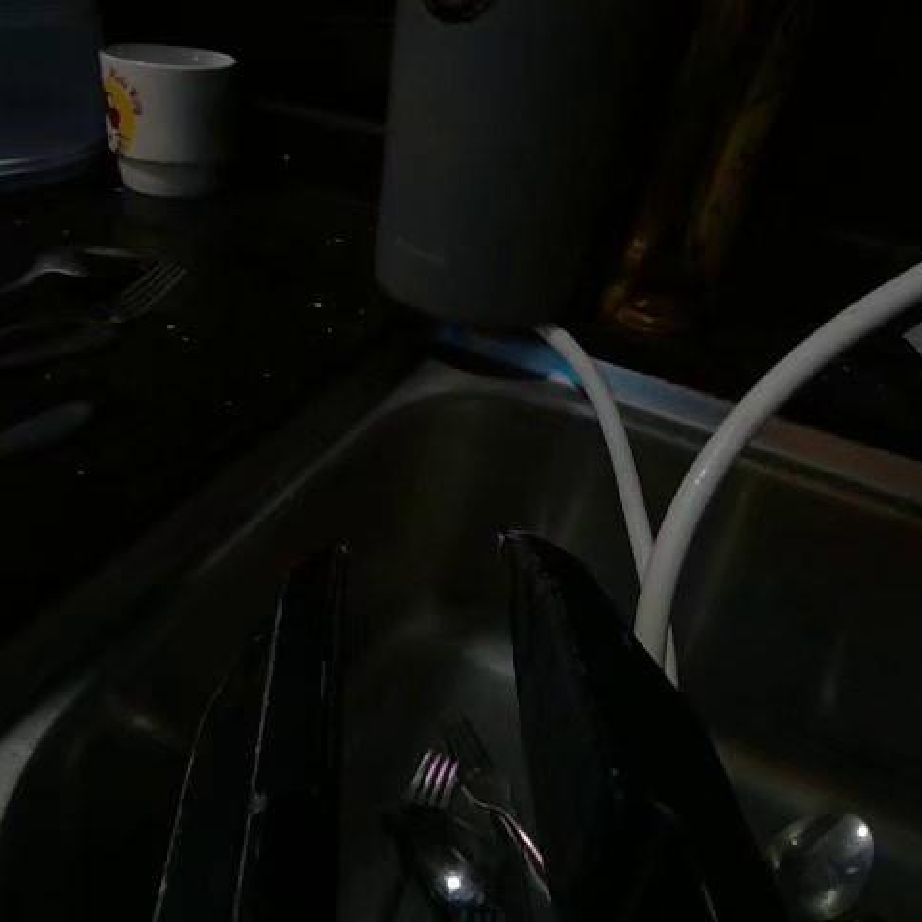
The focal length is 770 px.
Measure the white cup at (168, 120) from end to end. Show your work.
True size ≈ 10.4 cm
Opposite edges: (168, 47), (168, 194)
Apparent size = 194 − 47 = 147 px
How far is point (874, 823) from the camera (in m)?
0.415
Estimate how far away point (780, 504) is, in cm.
38.4
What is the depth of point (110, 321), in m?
0.359
